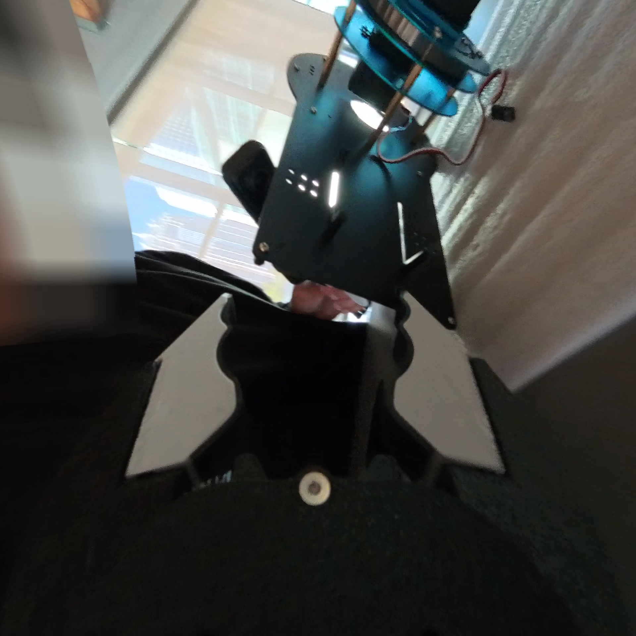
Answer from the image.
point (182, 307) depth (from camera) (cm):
31.8
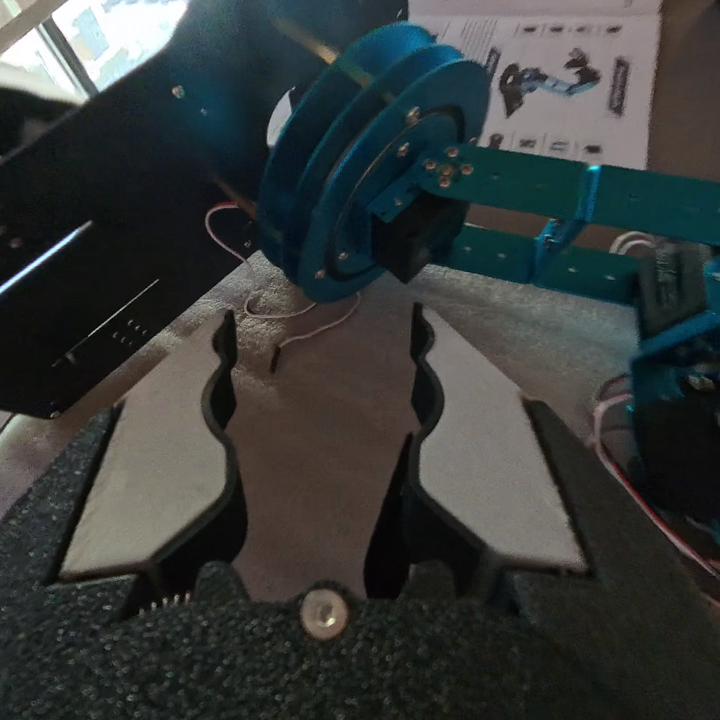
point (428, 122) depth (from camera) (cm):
16.0
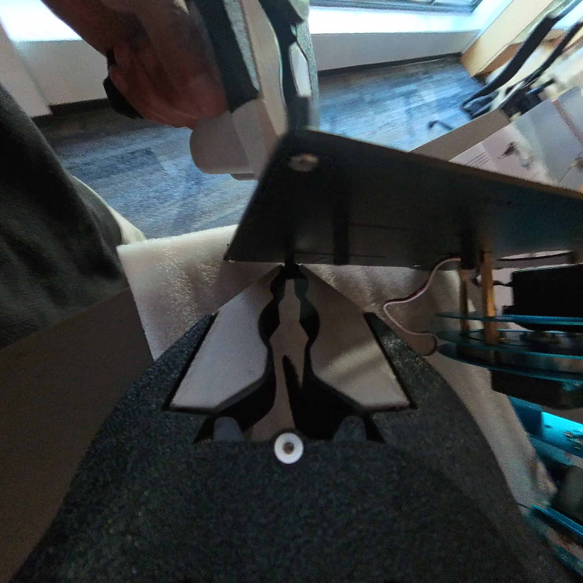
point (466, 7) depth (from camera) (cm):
289.5
